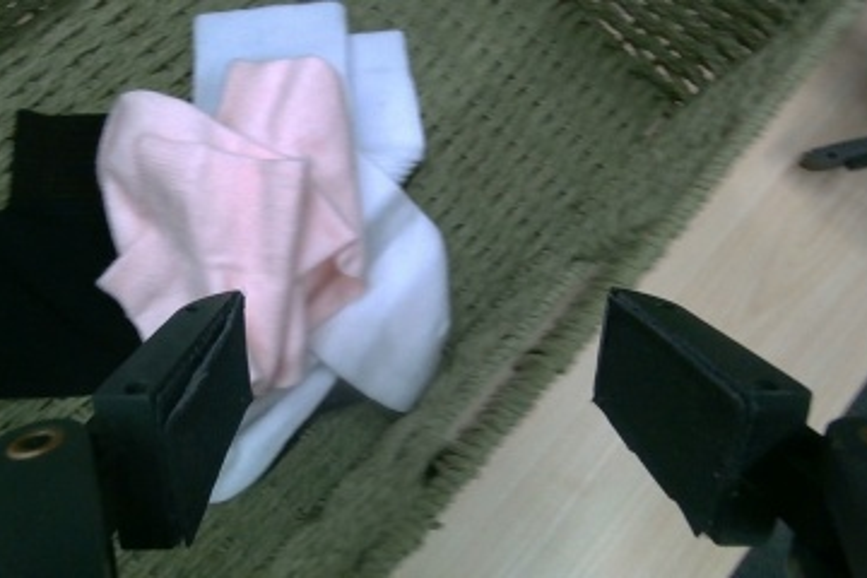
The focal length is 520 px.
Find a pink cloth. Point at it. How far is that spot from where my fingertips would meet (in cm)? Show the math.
Where the fingertips would meet: at (418, 324), depth: about 11.4 cm
Pink cloth: at (232, 196), depth: about 17.5 cm
Ahead = object depth - fingertip depth = 17.5 - 11.4 = 6.1 cm
Right of the fingertips: about -5.7 cm
Down from the fingertips: about -3.9 cm
Total distance = sqrt(ahead^2 + right^2 + down^2) = sqrt(6.1^2 + (-5.7)^2 + (-3.9)^2) = 9.2 cm
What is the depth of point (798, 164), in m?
0.296
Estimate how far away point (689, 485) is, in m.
0.077
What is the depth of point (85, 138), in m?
0.224
